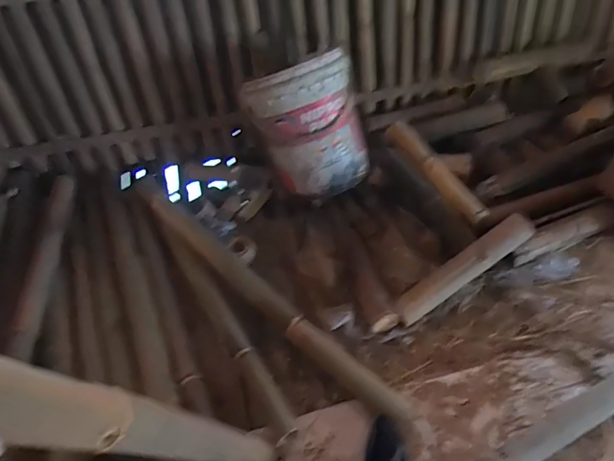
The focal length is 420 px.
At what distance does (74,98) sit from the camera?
4.726 feet

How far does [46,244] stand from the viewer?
4.007 ft

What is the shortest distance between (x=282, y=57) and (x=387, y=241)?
73.5 centimetres

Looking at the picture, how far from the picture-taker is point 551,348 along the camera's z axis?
1016mm

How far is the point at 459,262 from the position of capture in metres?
1.08

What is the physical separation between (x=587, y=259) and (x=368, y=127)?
80.8cm

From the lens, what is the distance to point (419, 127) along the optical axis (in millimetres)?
1456

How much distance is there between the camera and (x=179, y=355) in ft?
3.35

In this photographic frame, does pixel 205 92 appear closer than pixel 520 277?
No

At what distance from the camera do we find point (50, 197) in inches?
54.20

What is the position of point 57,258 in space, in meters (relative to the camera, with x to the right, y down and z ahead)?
(-0.717, 0.082, 1.211)

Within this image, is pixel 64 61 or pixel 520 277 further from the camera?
pixel 64 61

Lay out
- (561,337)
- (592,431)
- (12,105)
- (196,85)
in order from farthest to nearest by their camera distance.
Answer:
(196,85) → (12,105) → (561,337) → (592,431)

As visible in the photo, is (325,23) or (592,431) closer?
(592,431)

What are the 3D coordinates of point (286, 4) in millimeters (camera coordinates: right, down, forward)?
(-65, -702, 1304)

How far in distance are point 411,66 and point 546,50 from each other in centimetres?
52.2

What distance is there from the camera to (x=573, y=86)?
153.4cm

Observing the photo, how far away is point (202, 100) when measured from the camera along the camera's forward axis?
147.1cm

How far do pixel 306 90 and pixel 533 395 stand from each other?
91.7 centimetres

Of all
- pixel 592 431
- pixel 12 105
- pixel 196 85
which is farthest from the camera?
pixel 196 85

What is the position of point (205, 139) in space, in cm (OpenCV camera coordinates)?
(-37.6, -33.7, 156.5)

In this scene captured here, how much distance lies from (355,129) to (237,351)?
0.73 meters

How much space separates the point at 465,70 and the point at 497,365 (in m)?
1.05
